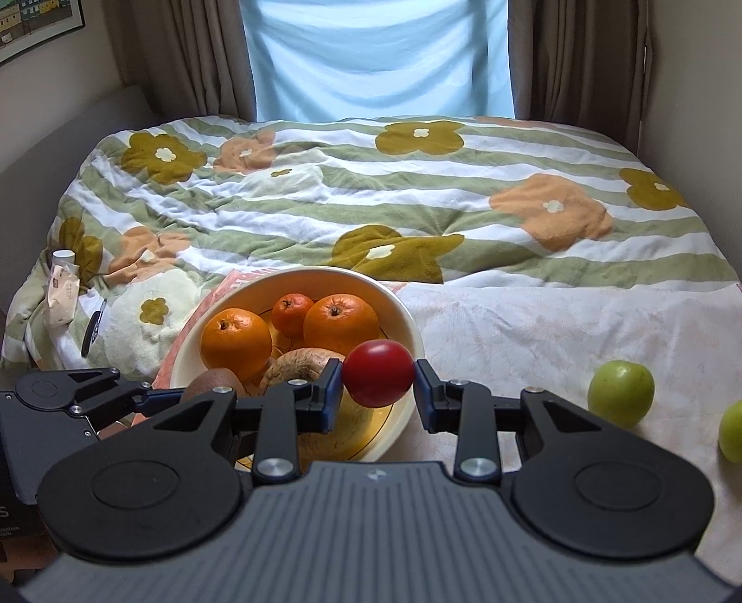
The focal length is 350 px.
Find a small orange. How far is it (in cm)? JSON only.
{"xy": [338, 323], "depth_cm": 24.4}
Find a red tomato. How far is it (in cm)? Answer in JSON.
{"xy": [377, 369], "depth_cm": 13.1}
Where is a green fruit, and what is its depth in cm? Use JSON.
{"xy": [622, 388], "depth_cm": 18.2}
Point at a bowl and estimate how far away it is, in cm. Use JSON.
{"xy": [256, 296], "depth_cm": 30.4}
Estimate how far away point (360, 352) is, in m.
0.14
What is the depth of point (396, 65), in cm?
121.4
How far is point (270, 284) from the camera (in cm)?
30.6
